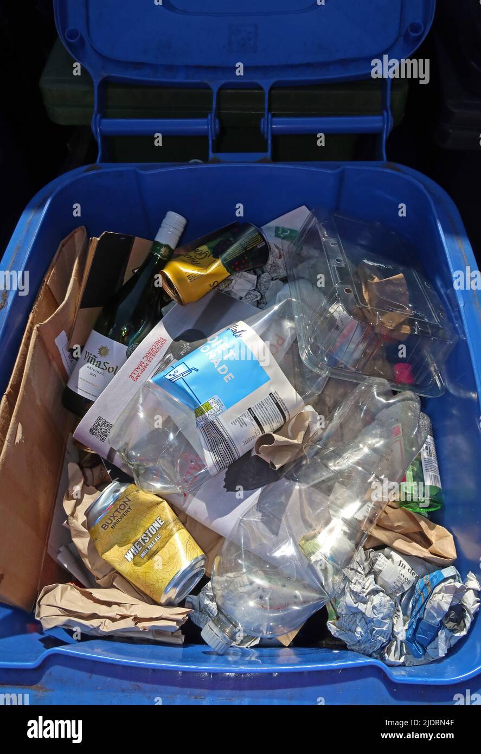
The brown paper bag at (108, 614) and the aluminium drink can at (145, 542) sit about 7.3cm from each other.
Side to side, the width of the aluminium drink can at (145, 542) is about 7.7cm.
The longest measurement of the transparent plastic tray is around 23.7cm.
